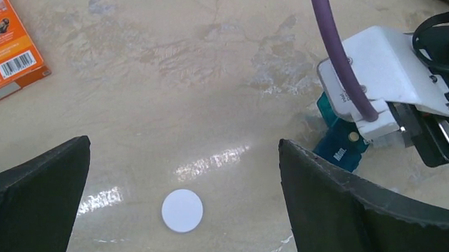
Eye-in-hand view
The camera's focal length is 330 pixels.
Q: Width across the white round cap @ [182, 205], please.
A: About 3.9cm, judging by the image.
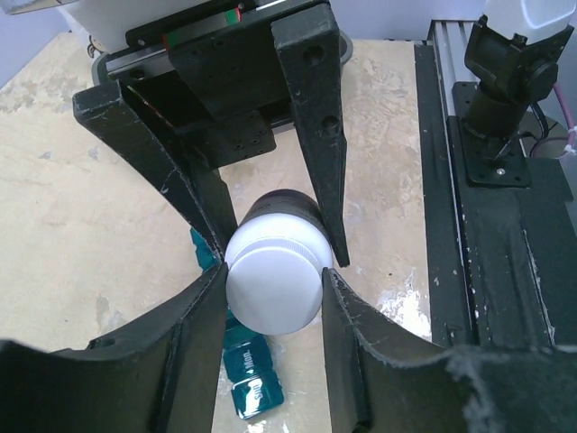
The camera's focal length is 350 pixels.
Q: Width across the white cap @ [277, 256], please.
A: About 3.6cm, judging by the image.
